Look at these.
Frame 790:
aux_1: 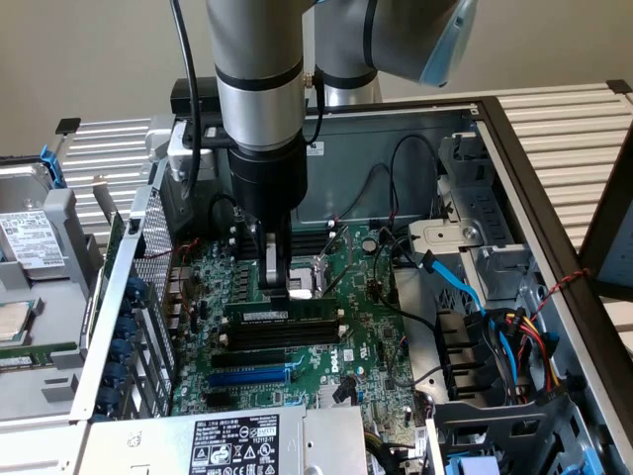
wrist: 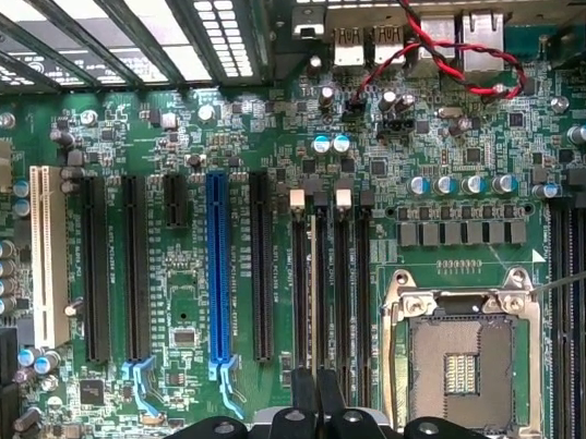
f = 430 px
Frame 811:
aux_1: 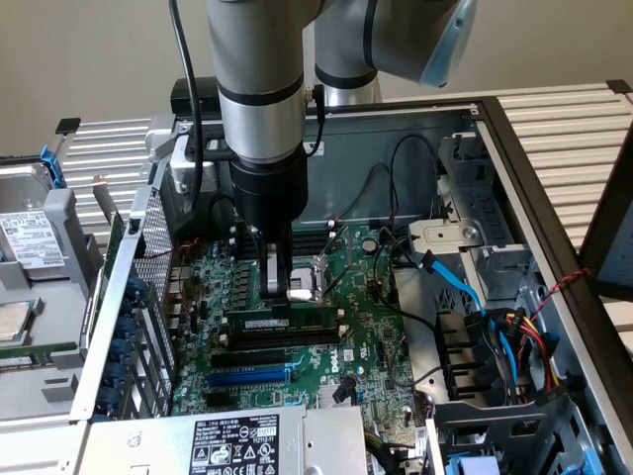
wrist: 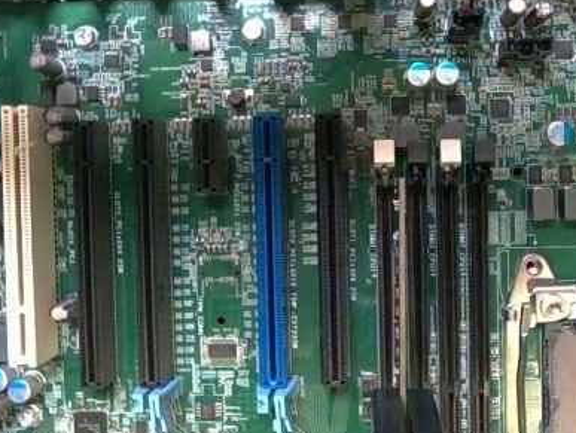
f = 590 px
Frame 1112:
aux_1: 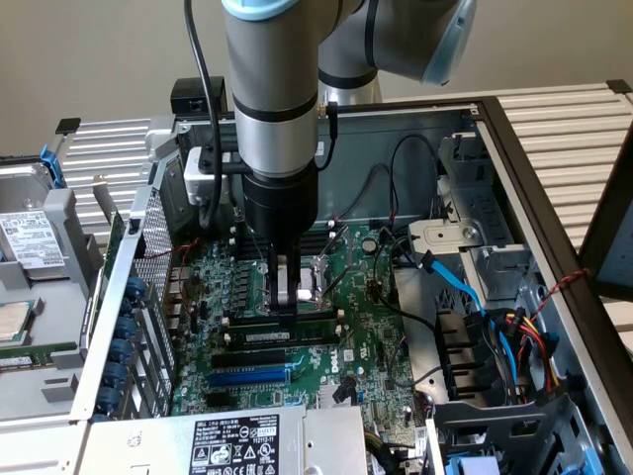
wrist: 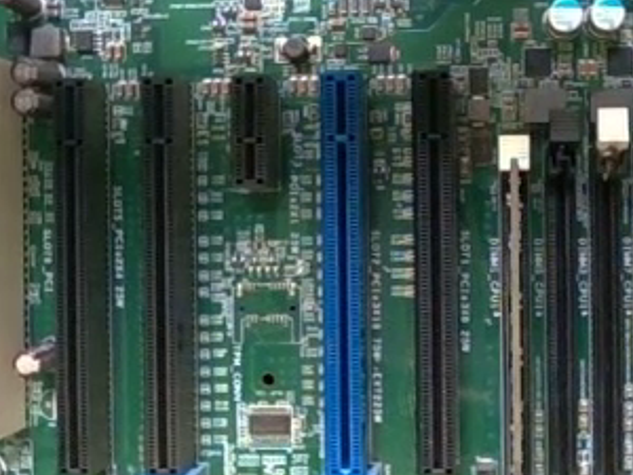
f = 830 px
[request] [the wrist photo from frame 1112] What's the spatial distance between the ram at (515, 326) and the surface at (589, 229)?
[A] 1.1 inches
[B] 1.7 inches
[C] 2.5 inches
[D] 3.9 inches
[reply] [A] 1.1 inches
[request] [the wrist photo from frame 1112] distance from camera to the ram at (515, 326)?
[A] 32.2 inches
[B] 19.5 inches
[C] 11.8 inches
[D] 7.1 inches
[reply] [D] 7.1 inches
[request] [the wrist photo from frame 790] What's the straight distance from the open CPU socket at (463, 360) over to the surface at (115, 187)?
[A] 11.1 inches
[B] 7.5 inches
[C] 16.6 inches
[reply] [B] 7.5 inches
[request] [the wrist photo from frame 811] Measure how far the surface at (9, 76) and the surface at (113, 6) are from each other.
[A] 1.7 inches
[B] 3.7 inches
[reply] [A] 1.7 inches
